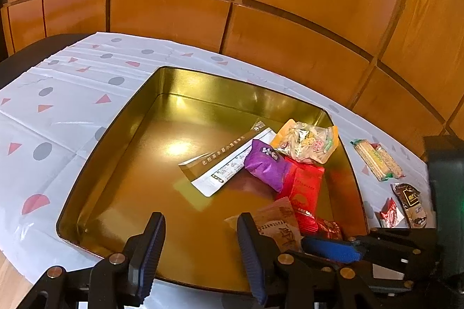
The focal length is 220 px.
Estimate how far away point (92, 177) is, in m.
0.183
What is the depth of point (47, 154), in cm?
22.7
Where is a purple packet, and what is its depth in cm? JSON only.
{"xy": [264, 163], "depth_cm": 22.9}
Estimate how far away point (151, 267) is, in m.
0.081
